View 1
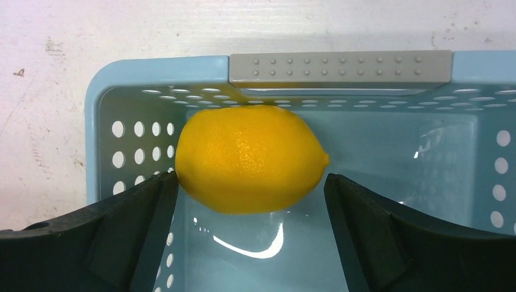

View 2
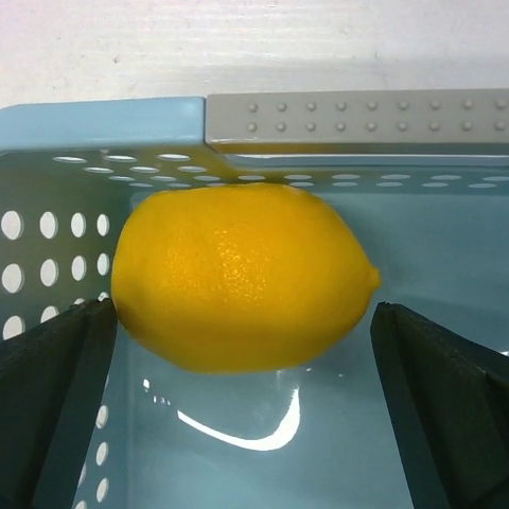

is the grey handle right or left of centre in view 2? Right.
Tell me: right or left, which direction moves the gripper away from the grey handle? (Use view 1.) Left.
